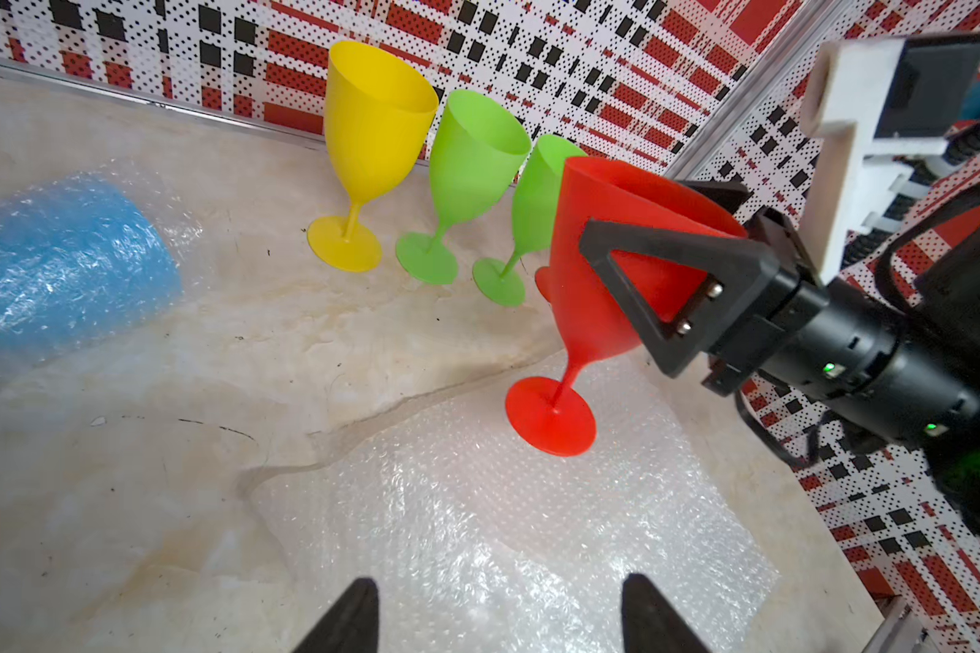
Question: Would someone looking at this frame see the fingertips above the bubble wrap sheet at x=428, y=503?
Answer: No.

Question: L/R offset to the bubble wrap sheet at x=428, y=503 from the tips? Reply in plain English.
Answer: To line the gripper up with the bubble wrap sheet at x=428, y=503, it needs to move 5.5 cm to the left.

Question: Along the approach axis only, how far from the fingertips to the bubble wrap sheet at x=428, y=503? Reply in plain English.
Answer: Counting only the direction the gripper points, the bubble wrap sheet at x=428, y=503 is ahead of the jaw tips by 18.4 cm.

